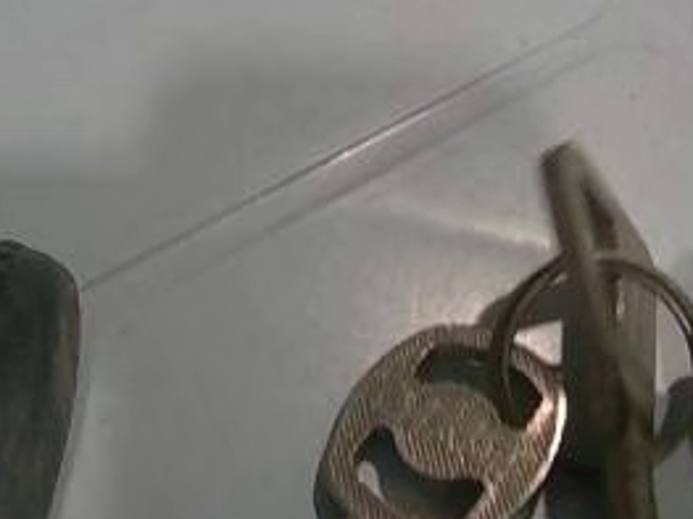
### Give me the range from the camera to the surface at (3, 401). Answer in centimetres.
7.9 centimetres

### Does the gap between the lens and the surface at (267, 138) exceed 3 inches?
yes

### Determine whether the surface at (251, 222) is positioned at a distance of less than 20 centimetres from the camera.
yes

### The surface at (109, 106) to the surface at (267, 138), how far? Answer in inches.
0.8 inches

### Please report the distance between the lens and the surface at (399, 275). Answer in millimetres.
119 millimetres

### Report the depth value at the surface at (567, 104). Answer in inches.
5.4 inches

